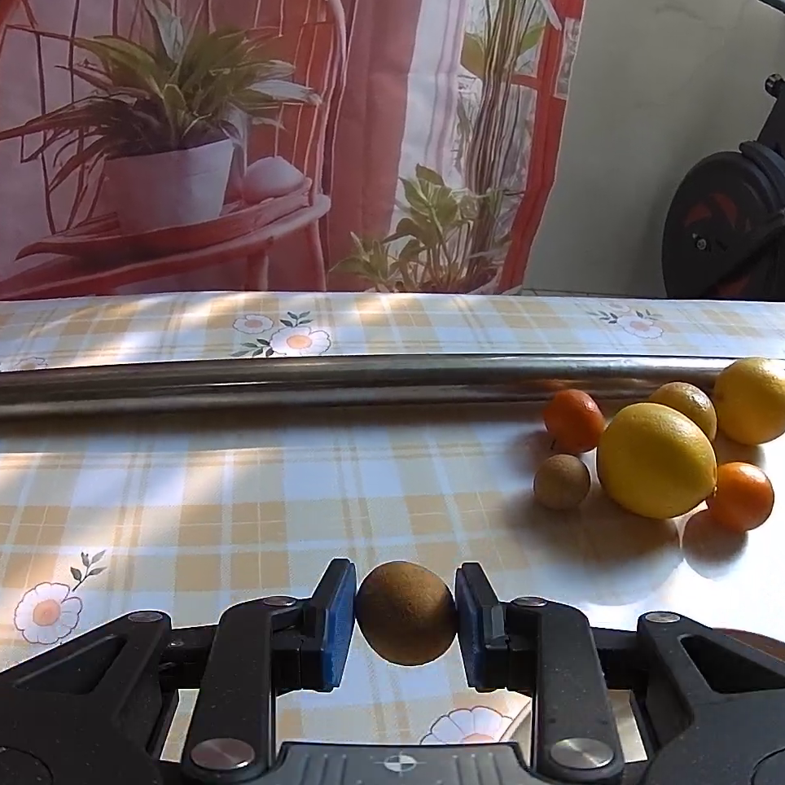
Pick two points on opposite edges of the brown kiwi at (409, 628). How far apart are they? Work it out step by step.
Physical span ≈ 2.5 cm
Edge pixels: (394, 561), (418, 665)
Span in the image = √((418 − 394)² + (665 − 561)²) = 107 px
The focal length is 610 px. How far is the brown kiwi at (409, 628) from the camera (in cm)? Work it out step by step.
Distance from the camera = focal length × physical span / span in the image = 610 × 2.5 / 107 = 14.3 cm
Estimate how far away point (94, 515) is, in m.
0.257
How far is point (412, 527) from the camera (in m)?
0.277
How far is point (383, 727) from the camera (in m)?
0.201
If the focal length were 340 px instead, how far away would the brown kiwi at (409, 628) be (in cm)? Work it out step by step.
Distance from the camera = focal length × physical span / span in the image = 340 × 2.5 / 107 = 7.9 cm
